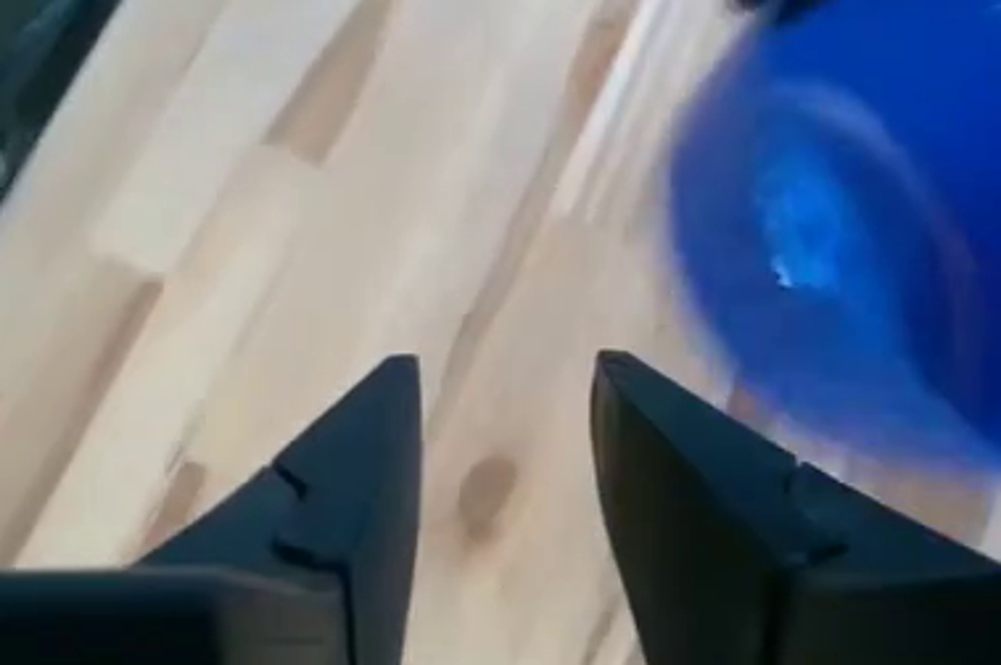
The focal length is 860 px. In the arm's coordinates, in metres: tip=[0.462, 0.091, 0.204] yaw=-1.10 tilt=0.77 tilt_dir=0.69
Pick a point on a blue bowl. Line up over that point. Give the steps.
Blue bowl: at (936, 262)
Where the gripper would land: (586, 516)
Offset right in the image ≈ 0.086 m
Offset up in the image ≈ 0.045 m
Image right, in the arm's axes = (cos(yaw), sin(yaw)) = (cos(-1.10), sin(-1.10)) = (0.454, -0.891)
Image up, in the arm's axes = (-sin(yaw), cos(yaw)) = (0.891, 0.454)
Move = offset right * image right + offset up * image up = 0.086 * (0.454, -0.891) + 0.045 * (0.891, 0.454) = (0.079, -0.056) m
Target = tip + move = (0.462, 0.091) + (0.079, -0.056) = (0.541, 0.035) m
Length of the move = sqrt(0.079^2 + (-0.056)^2) = 0.097 m
Already lined up (within 0.02 m)? 0.097 >= 0.02, so no
